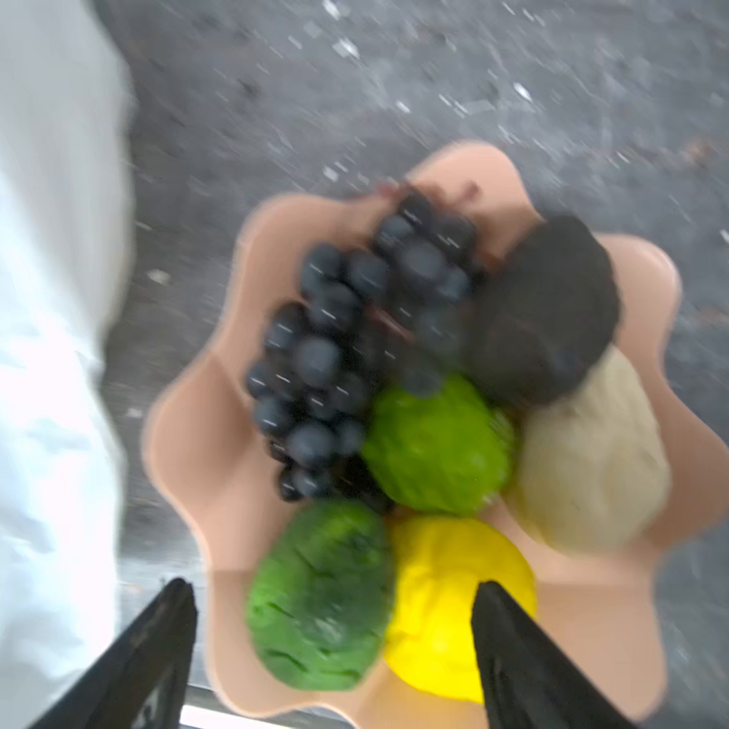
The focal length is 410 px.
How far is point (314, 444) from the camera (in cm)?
16.5
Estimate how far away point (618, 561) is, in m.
0.201
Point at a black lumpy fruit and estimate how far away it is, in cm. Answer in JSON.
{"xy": [542, 308], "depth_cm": 14.2}
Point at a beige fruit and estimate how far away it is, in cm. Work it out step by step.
Location: (592, 454)
Endpoints: (523, 525), (654, 414)
Apparent size = √((654 − 523)² + (525 − 414)²) = 172 px
True size ≈ 7.2 cm
Depth = focal length × true size ÷ apparent size = 410 × 7.2 ÷ 172 = 17.2 cm
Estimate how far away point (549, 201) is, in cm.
25.6
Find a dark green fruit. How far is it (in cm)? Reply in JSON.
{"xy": [320, 600], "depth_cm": 14.4}
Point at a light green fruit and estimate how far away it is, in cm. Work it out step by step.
Location: (440, 442)
Endpoints: (383, 392), (490, 499)
Apparent size = √((490 − 383)² + (499 − 392)²) = 151 px
True size ≈ 6.2 cm
Depth = focal length × true size ÷ apparent size = 410 × 6.2 ÷ 151 = 16.8 cm
